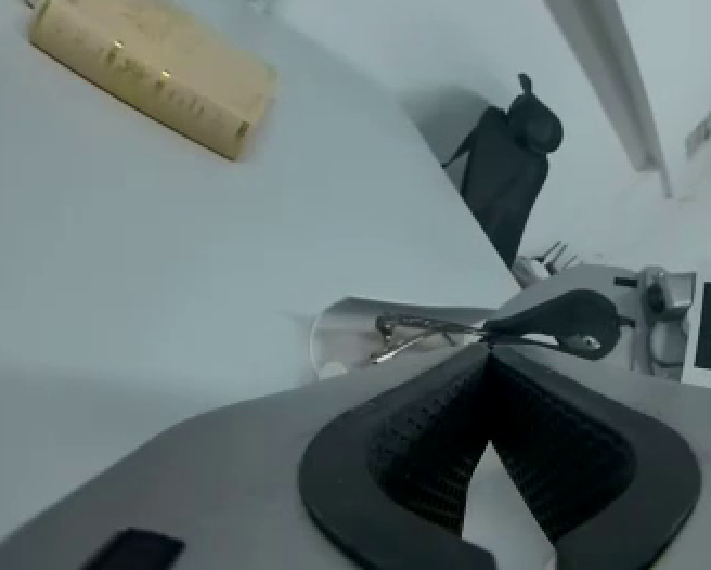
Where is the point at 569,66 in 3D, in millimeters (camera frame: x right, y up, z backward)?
(750, 797, -842)

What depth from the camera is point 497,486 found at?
0.744 feet

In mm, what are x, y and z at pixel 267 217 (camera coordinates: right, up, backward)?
(-76, 54, -289)

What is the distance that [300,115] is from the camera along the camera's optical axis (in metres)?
0.432

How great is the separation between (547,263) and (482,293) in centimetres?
198.3

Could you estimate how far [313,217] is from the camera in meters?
0.325

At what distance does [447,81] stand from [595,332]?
37.60 inches

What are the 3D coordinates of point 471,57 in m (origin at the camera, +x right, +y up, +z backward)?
(0.316, 0.693, -0.799)

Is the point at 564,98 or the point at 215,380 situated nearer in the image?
the point at 215,380

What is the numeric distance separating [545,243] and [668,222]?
3.911 ft

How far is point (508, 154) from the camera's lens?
837 mm

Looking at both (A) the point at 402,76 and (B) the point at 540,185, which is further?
(B) the point at 540,185

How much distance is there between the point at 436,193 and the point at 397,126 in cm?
23.2

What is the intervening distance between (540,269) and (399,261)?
1785mm

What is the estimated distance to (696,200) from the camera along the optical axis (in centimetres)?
156.1

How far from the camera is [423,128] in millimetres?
1007

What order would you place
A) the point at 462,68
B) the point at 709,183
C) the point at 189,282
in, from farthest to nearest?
the point at 709,183, the point at 462,68, the point at 189,282

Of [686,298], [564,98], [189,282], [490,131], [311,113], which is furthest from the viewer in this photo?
[564,98]

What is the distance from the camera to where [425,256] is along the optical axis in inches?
15.87

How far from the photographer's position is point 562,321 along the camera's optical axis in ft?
0.688

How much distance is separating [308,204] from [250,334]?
0.518 feet

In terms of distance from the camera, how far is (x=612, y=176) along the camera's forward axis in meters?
1.478

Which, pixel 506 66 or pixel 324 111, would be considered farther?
pixel 506 66
